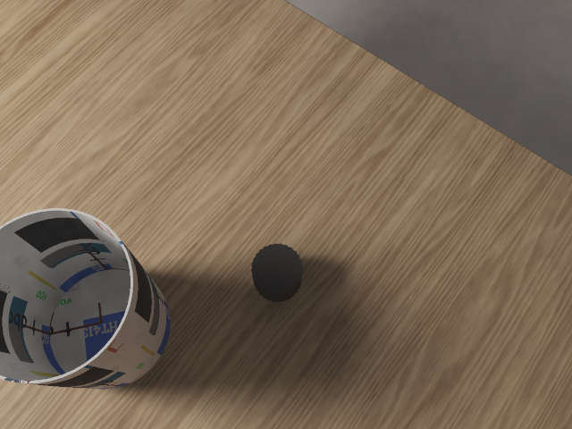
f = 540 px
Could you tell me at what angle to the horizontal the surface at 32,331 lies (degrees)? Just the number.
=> 88
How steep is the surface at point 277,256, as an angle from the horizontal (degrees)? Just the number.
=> 0
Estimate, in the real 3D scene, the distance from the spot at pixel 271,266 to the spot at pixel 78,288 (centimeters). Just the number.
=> 14.4
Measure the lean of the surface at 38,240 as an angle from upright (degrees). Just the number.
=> 2
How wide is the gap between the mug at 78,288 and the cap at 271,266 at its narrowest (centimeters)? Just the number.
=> 6.3
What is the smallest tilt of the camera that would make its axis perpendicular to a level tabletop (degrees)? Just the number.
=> 21
